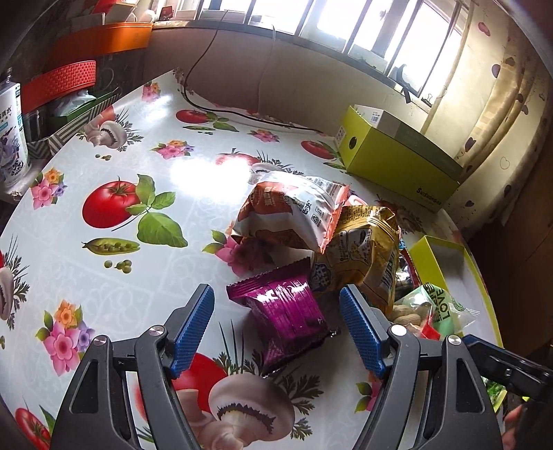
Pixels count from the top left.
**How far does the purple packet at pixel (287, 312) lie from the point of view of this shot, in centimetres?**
Approximately 12.0 centimeters.

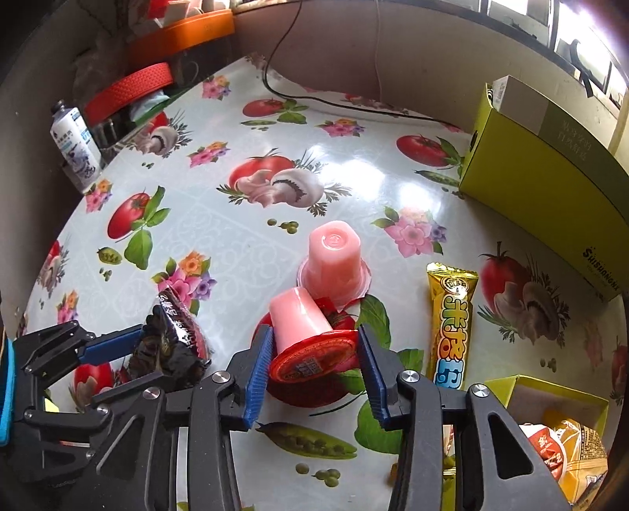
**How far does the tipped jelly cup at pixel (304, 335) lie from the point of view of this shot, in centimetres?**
Approximately 10.6 centimeters.

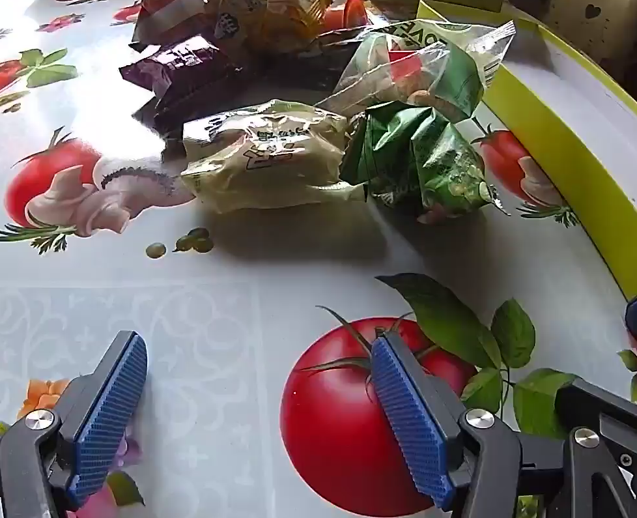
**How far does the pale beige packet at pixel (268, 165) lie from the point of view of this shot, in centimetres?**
Approximately 14.9 centimeters.

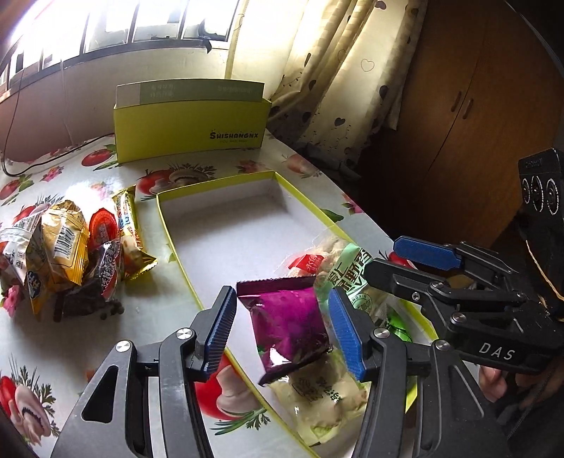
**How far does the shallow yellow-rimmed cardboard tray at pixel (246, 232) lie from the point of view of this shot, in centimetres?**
Approximately 22.8 centimeters.

